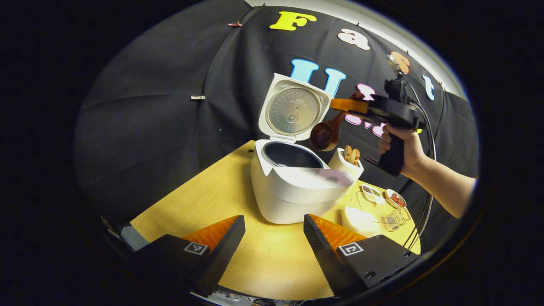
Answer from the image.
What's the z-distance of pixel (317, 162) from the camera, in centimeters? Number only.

45.5

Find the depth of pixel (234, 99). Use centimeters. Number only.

75.0

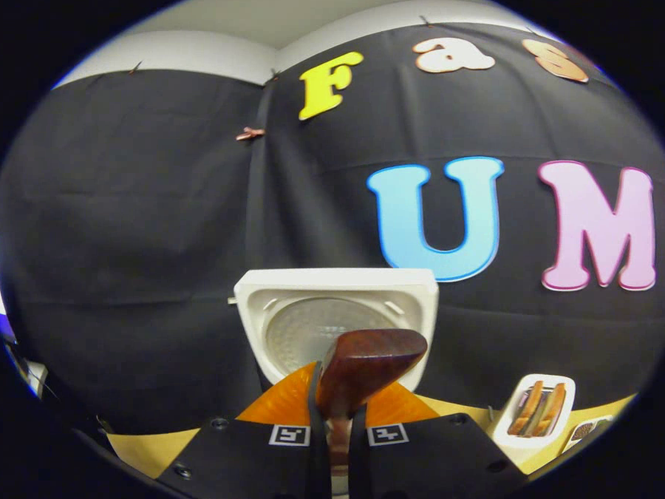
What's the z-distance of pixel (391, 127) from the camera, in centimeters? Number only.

54.3

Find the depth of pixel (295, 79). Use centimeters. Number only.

72.7

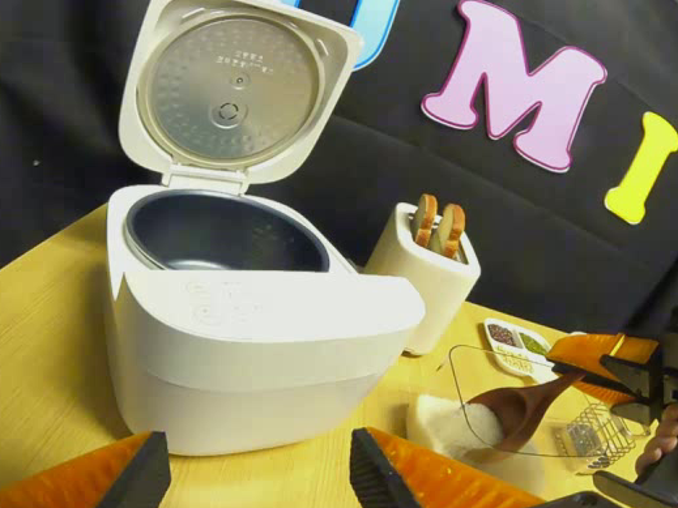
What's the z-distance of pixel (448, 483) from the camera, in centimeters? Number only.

10.9

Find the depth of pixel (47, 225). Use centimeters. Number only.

74.6

